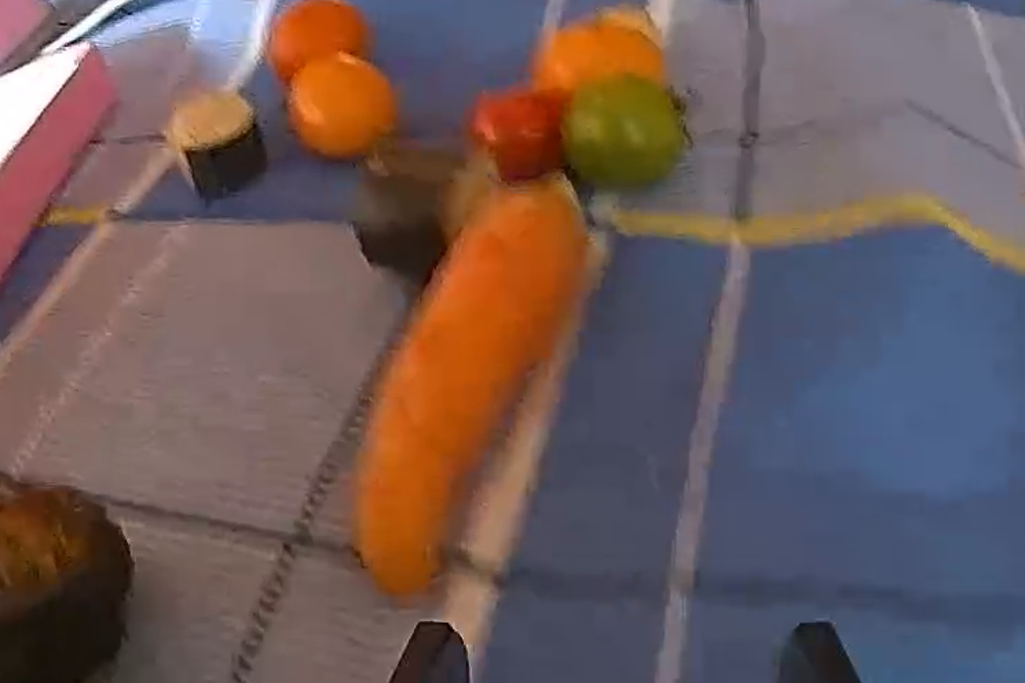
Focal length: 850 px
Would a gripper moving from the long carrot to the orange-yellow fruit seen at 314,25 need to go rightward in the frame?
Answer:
no
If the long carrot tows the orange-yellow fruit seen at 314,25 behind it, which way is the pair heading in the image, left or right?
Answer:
right
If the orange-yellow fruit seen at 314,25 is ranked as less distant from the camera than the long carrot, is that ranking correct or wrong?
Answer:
wrong
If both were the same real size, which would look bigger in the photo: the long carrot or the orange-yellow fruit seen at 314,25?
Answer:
the long carrot
